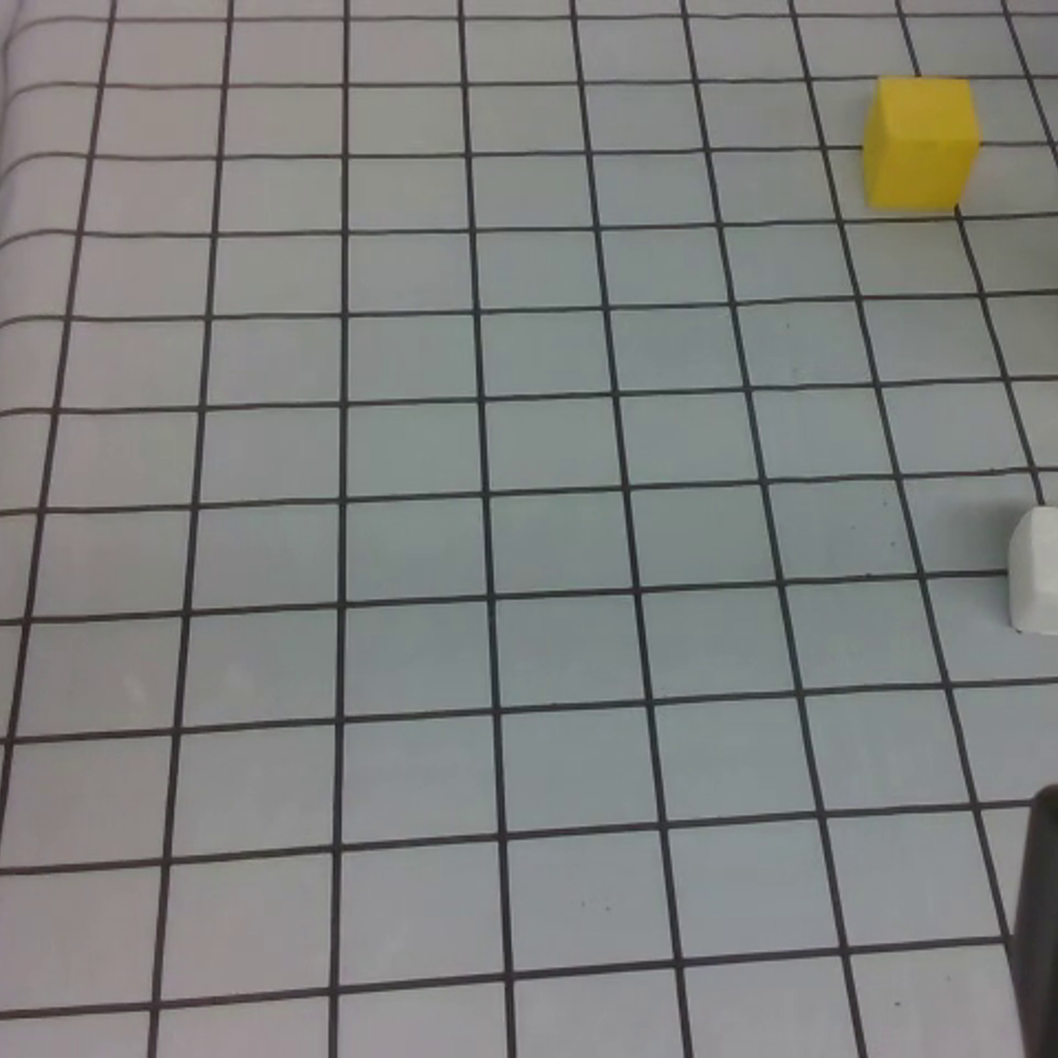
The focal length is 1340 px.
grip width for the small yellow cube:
2.1 inches
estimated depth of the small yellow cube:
24.7 inches
